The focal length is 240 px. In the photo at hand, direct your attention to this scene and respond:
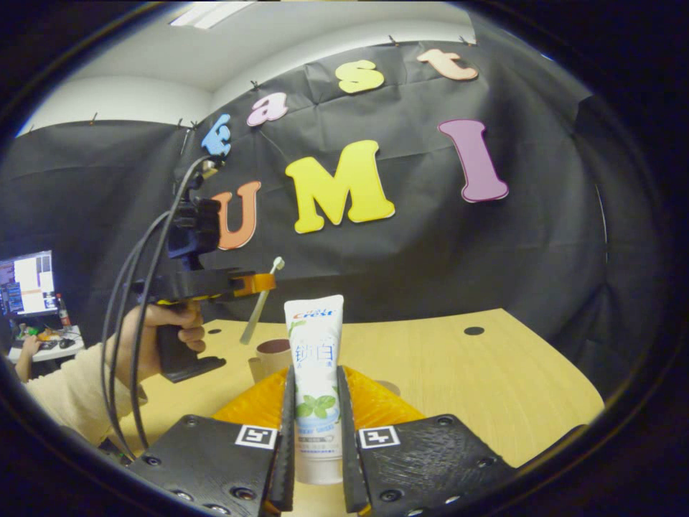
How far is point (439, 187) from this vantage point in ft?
1.994

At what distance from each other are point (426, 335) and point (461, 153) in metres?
0.582

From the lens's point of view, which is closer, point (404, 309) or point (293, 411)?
point (293, 411)

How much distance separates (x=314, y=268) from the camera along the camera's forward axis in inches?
30.03

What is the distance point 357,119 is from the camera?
72.4 centimetres

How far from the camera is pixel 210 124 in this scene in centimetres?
104.6

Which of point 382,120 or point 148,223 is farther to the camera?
point 148,223

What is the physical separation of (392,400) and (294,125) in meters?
1.060

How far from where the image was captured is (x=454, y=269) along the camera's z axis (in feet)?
2.026

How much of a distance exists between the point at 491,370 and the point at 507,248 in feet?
1.349

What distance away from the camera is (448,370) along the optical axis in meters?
0.330

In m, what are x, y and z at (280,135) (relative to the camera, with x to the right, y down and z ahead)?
(-0.261, -0.614, 0.845)

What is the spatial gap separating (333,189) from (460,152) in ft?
1.467

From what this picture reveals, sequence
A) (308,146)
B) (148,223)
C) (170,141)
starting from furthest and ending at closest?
(170,141), (148,223), (308,146)

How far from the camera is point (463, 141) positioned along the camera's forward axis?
0.542 m

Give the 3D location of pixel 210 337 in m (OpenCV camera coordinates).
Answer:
(-0.431, 0.294, 0.617)

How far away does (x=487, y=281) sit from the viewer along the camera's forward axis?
58.0 cm

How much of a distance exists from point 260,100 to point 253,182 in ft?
2.028

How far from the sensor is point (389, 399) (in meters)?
0.093

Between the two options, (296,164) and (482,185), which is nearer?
(482,185)

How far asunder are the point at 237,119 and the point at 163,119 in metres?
0.753

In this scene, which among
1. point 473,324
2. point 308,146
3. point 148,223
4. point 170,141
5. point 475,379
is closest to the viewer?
point 475,379

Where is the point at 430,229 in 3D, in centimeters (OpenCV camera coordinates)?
(25.2, -9.6, 63.2)
